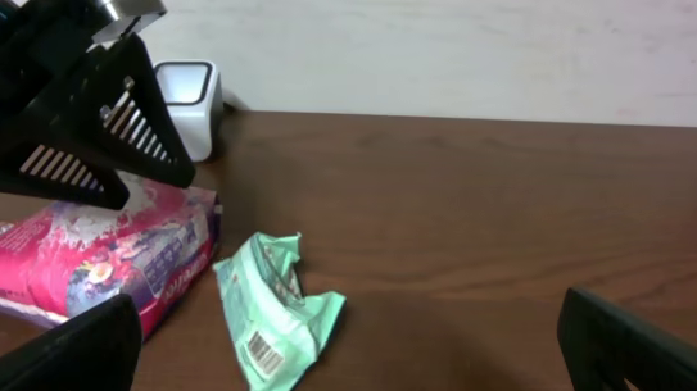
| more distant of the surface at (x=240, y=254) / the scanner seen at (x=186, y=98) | The scanner seen at (x=186, y=98). |
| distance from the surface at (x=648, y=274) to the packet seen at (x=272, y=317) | 306 mm. |
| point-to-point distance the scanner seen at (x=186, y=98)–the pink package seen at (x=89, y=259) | 269 mm. |
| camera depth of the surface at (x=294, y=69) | 576 mm. |
